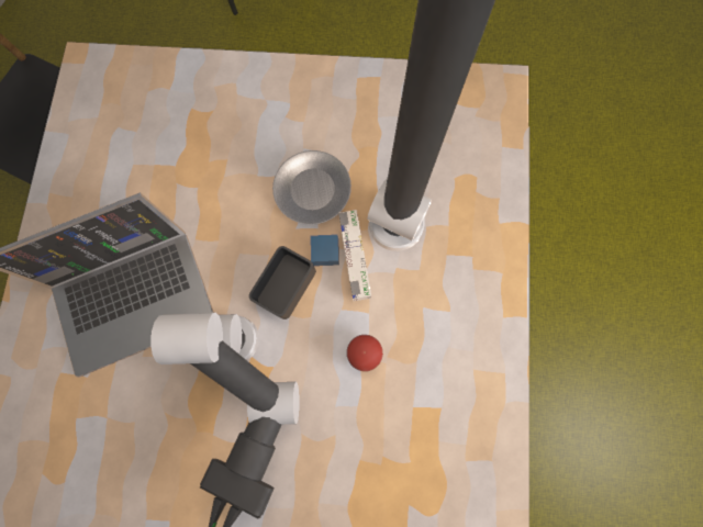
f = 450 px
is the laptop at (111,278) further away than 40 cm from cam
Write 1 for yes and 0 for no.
1
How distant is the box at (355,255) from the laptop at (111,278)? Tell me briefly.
Around 55.0 cm.
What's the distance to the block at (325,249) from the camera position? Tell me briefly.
Roughly 96.8 cm from the viewpoint.
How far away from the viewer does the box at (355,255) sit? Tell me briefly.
97.1 cm.
